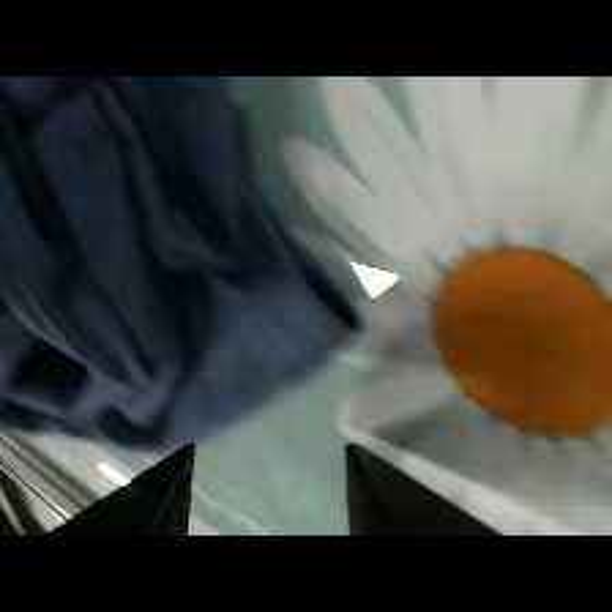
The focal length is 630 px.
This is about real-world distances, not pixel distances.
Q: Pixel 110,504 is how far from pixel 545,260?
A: I'd say 10.6 cm.
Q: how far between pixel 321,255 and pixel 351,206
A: Close to 1.6 cm.
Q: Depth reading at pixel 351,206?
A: The camera is 12.8 cm from pixel 351,206.
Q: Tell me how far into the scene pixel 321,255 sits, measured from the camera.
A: Somewhere near 14.2 cm.
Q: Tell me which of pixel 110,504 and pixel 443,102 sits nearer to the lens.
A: Pixel 443,102, I think.
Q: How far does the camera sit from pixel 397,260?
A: I'd say 12.8 cm.
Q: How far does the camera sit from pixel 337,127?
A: Approximately 12.1 cm.
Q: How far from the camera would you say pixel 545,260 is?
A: Maybe 10.6 cm.
